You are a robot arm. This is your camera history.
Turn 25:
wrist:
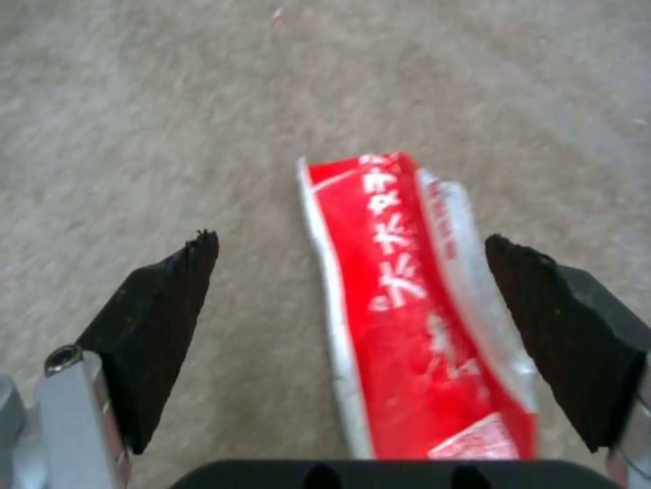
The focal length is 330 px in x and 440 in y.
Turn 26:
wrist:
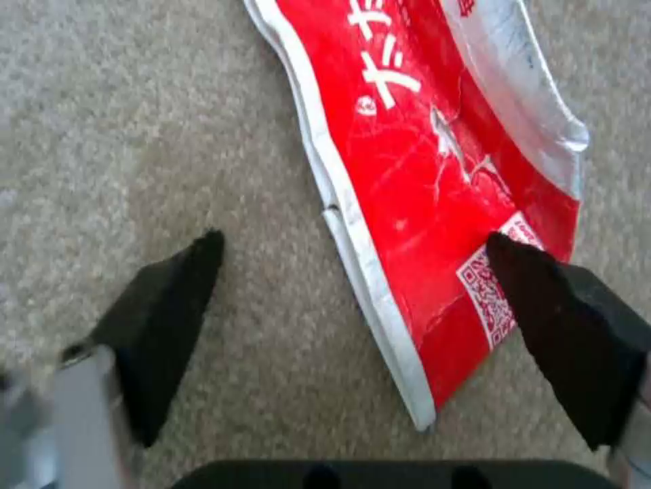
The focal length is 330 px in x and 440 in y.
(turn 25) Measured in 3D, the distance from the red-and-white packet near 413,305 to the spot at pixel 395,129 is 12.0 cm.
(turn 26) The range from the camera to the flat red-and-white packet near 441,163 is 13.4 cm.
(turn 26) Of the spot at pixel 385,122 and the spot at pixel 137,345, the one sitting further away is the spot at pixel 385,122.
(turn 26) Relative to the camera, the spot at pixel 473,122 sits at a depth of 13.6 cm.
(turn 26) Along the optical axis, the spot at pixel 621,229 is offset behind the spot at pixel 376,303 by 2.9 cm.
